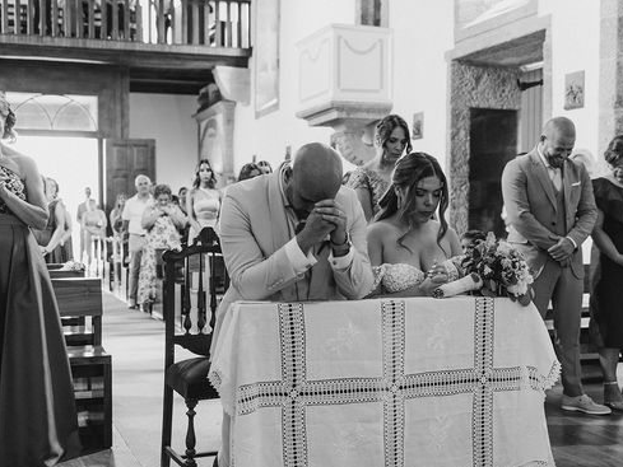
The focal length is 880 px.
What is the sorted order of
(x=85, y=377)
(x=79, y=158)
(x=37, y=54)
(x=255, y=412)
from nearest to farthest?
(x=255, y=412)
(x=85, y=377)
(x=37, y=54)
(x=79, y=158)

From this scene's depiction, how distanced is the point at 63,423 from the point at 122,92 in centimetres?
1260

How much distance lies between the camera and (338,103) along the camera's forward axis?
32.1 ft

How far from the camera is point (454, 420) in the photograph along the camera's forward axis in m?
2.92

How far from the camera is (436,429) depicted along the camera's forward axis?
9.49ft

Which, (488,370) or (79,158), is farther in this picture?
(79,158)

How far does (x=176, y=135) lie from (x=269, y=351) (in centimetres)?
1650

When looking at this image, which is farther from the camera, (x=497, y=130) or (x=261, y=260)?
(x=497, y=130)

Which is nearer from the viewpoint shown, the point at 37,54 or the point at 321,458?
the point at 321,458

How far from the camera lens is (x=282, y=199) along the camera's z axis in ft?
9.04

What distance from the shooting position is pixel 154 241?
939cm

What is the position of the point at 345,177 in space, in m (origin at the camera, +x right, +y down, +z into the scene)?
(0.19, -0.31, 4.79)

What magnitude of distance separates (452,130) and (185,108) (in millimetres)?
10902

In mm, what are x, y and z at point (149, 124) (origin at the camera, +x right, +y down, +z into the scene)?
(-3451, -2337, 18651)

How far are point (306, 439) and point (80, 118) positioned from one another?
14.4 metres

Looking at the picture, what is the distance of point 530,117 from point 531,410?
791cm

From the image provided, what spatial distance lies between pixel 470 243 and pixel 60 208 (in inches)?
217

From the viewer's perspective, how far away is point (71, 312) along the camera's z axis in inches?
180

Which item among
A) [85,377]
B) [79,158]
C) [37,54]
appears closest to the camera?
[85,377]

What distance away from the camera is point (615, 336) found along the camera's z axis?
4.83 m

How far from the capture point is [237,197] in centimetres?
276

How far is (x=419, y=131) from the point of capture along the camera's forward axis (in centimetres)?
945

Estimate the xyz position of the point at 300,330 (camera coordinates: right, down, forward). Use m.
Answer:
(-0.04, 0.30, 2.69)
